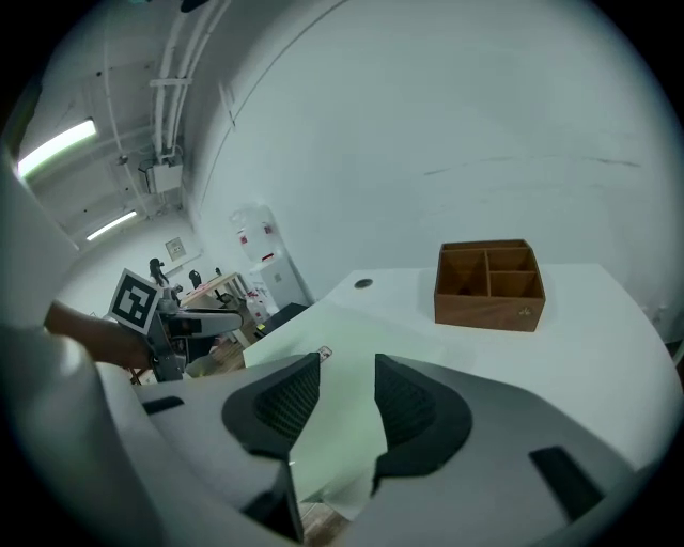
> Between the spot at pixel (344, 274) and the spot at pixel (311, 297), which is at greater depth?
the spot at pixel (311, 297)
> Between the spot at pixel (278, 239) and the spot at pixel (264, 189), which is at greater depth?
the spot at pixel (278, 239)
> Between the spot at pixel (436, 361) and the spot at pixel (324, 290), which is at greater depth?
the spot at pixel (324, 290)
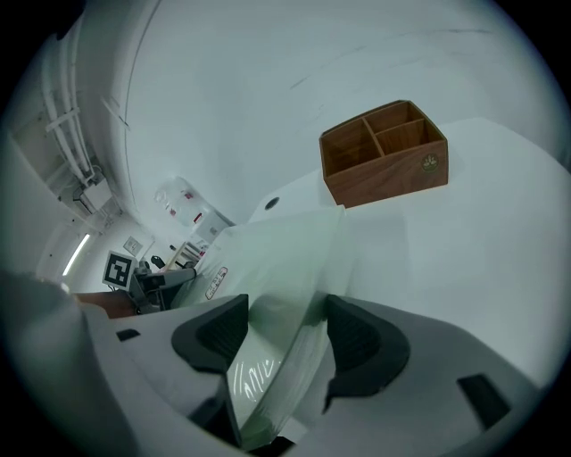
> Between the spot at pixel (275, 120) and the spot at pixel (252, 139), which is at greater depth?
the spot at pixel (252, 139)
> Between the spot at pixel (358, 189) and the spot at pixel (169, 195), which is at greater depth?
the spot at pixel (169, 195)
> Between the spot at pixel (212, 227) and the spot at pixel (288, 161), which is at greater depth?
the spot at pixel (212, 227)
